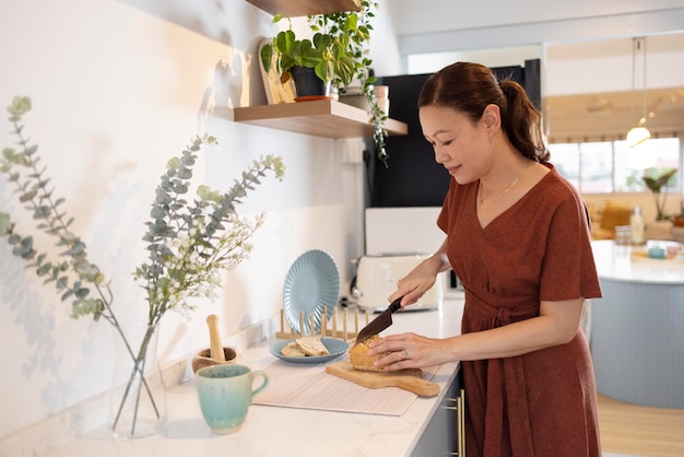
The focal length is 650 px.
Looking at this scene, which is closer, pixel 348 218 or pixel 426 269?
pixel 426 269

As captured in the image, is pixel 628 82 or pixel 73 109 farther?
pixel 628 82

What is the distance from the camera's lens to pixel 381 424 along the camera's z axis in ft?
3.79

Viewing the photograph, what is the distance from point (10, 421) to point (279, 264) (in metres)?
0.99

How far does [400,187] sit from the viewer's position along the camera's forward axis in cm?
277

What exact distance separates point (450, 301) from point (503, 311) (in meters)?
0.93

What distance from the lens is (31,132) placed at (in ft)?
3.45

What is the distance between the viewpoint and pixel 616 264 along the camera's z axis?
421 cm

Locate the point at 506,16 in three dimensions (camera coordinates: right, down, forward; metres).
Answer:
(0.77, -0.98, 3.02)

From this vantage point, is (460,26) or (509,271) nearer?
(509,271)

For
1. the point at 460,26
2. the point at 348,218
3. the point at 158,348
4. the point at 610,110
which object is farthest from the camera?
the point at 610,110

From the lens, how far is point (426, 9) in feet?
10.3

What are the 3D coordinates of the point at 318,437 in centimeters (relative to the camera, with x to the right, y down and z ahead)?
(-4, 35, 110)

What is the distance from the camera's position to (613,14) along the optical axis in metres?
2.91

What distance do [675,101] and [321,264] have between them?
28.8 ft

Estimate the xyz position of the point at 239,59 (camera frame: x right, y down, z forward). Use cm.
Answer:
(-27, -44, 170)

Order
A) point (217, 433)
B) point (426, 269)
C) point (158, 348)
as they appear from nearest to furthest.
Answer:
point (217, 433)
point (158, 348)
point (426, 269)

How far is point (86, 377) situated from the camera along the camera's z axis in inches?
46.6

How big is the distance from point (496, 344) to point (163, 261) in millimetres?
701

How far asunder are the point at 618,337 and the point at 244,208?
2.76 metres

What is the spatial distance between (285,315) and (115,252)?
67 centimetres

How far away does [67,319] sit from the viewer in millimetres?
1137

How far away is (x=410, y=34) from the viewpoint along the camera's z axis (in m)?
3.17
